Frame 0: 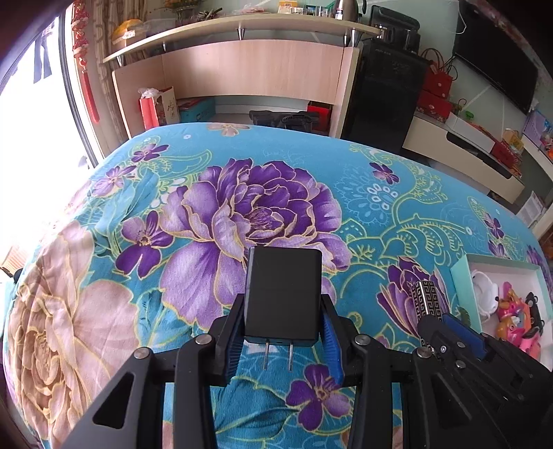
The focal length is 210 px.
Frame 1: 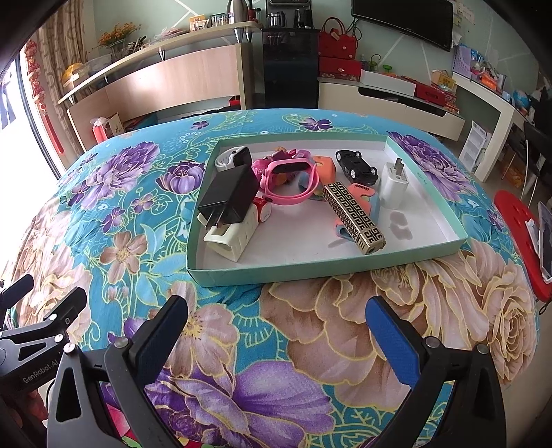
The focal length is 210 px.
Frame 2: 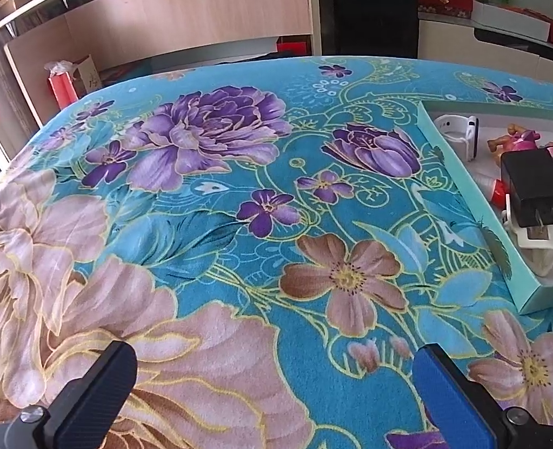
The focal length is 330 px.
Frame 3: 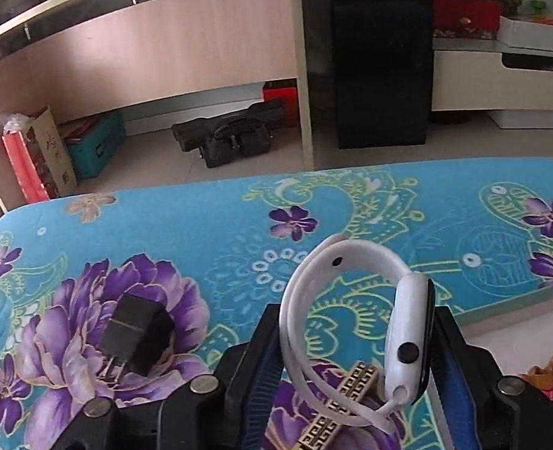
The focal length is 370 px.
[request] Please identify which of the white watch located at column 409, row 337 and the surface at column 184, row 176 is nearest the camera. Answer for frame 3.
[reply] the white watch located at column 409, row 337
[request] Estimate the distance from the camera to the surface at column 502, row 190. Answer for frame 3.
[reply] 31.5 centimetres
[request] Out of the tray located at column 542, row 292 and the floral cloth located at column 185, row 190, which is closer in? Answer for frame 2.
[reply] the tray
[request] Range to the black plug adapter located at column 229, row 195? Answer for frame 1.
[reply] 16.7 centimetres
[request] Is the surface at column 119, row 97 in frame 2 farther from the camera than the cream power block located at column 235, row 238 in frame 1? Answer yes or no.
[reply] yes
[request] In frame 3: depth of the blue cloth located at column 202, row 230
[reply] 34.9 centimetres
